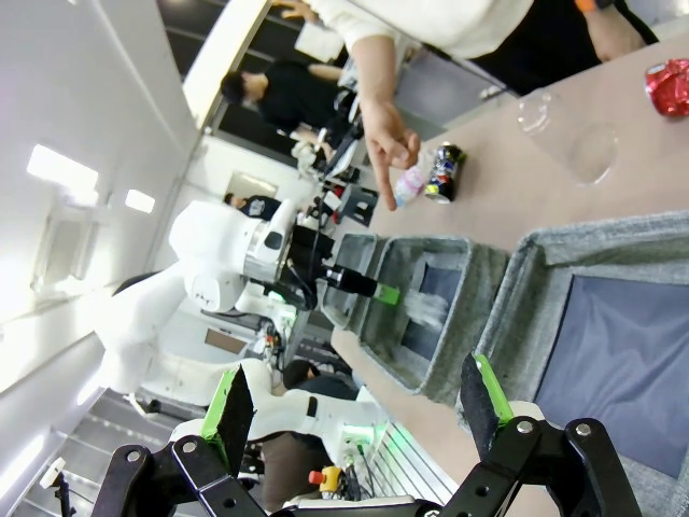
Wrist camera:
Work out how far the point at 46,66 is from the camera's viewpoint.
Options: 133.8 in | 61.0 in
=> 61.0 in
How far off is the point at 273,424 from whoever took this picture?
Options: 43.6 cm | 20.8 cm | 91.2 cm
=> 91.2 cm
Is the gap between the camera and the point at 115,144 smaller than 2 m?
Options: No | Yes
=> No
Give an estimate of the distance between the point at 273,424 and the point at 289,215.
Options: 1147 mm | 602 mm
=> 602 mm
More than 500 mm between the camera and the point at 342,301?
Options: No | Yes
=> Yes
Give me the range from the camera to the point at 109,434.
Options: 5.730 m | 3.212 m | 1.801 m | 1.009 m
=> 3.212 m
